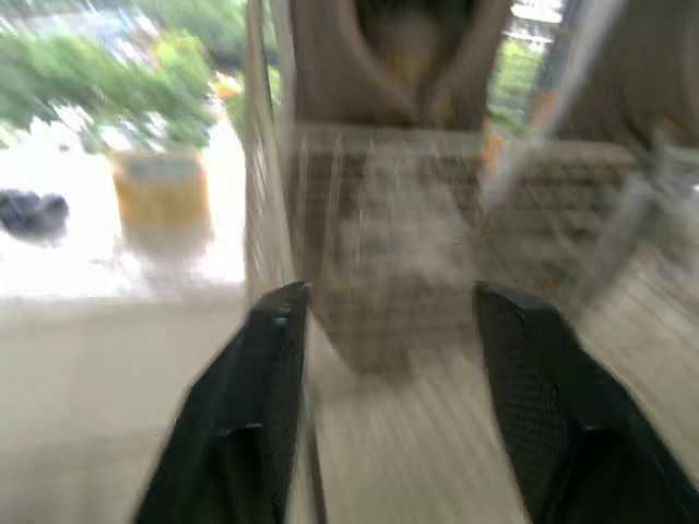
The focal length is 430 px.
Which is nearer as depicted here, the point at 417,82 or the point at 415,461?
the point at 417,82

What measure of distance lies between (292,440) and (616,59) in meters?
0.186

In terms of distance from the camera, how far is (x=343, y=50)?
0.396 ft

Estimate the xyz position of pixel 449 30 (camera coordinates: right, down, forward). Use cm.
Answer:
(3.0, -7.1, 13.1)

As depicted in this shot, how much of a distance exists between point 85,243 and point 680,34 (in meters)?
0.357

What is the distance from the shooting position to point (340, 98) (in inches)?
5.16

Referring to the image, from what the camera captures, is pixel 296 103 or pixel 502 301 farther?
pixel 296 103

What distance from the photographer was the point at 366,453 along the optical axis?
0.229 meters

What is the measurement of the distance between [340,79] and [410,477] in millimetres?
194

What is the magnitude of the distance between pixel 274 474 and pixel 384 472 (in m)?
0.175

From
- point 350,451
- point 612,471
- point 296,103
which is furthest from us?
point 350,451

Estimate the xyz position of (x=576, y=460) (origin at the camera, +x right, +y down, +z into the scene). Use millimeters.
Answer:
(30, 26, 58)

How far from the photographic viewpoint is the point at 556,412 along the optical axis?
0.061 meters

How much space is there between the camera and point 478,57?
134mm

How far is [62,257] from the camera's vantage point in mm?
296

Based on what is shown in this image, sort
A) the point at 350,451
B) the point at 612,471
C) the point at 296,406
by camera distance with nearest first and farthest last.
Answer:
the point at 612,471, the point at 296,406, the point at 350,451

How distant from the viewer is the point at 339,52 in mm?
121

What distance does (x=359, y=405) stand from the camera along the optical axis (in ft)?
0.813

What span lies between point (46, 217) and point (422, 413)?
30.8 centimetres

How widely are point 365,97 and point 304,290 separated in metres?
0.068

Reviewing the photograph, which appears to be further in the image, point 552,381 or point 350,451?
point 350,451

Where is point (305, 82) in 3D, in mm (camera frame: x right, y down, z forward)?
(-14, -53, 127)

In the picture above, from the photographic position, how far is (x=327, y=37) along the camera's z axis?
11.9 cm
